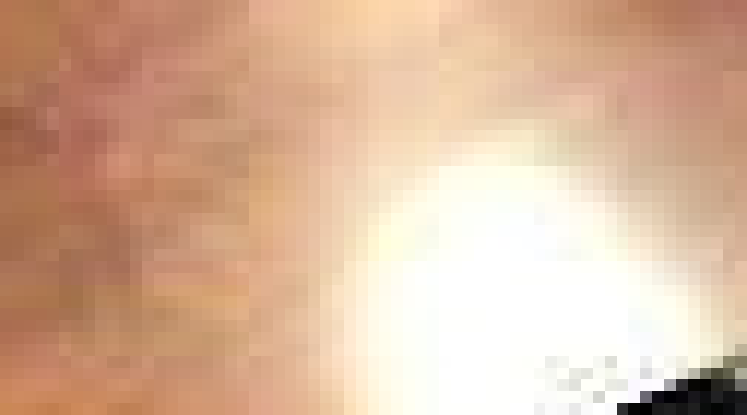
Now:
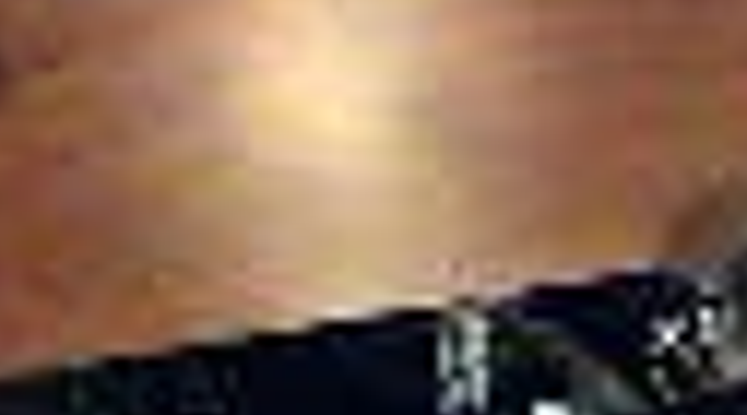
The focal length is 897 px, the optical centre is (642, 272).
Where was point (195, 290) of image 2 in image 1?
out of view
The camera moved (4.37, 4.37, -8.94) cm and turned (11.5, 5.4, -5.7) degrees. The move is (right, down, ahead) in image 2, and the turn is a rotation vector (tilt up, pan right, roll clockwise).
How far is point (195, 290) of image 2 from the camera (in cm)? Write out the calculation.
Match in image 1: out of view, so can't triangulate
Depth by eye ≈ 20.8 cm
